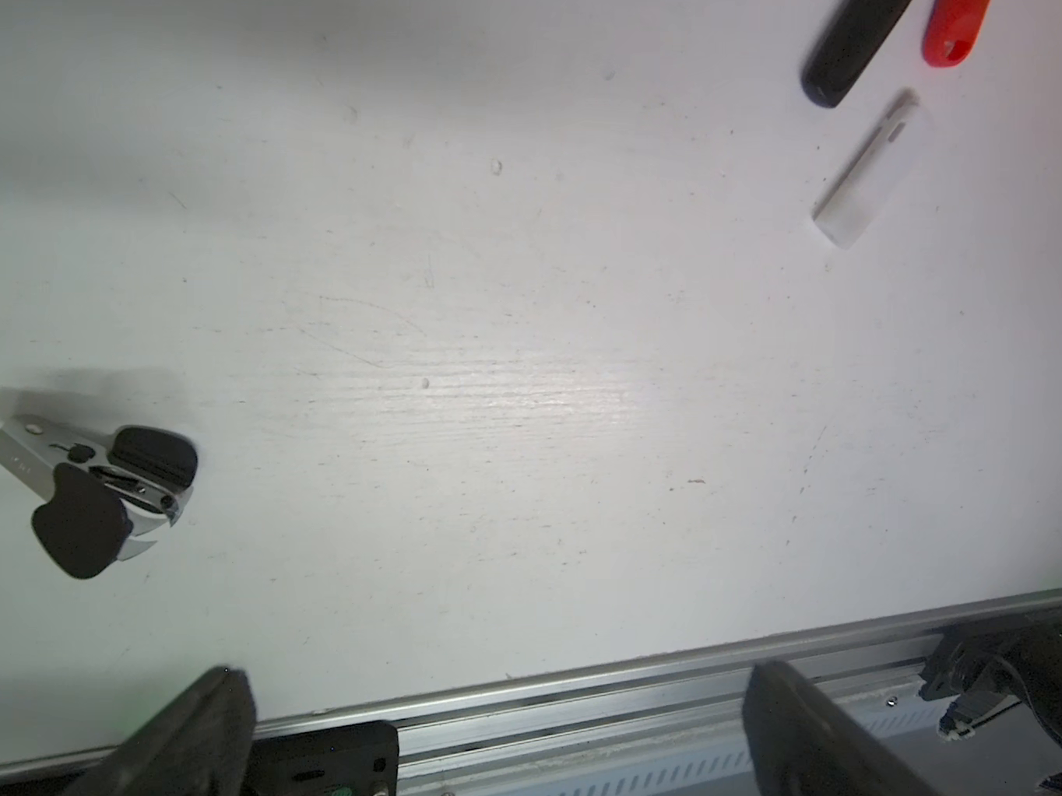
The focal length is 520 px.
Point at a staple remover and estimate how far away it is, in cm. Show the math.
Pixel: (86, 496)
Edges: (81, 578), (95, 437)
Span in pixels = √((95 − 81)² + (578 − 437)²) = 142 px
Physical span ≈ 4.4 cm
Distance from the camera = focal length × physical span ÷ span in pixels = 520 × 4.4 ÷ 142 = 16.1 cm
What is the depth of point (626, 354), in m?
0.217
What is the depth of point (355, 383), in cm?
19.2
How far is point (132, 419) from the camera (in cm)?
17.7
